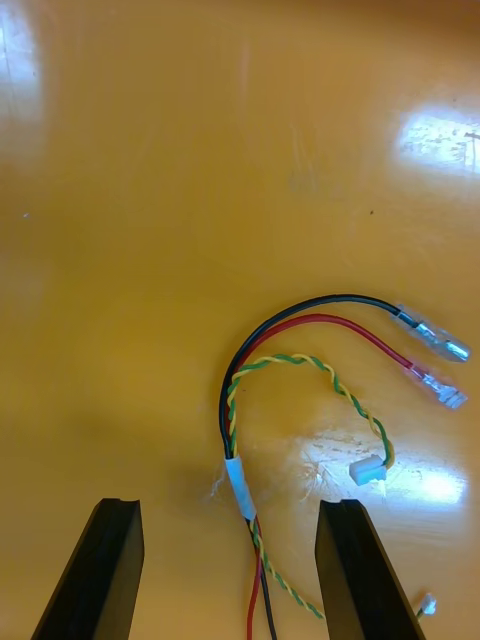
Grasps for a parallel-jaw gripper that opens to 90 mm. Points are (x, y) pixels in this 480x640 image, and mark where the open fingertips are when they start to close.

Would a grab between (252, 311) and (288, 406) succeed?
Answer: Yes

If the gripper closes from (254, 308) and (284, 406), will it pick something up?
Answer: Yes

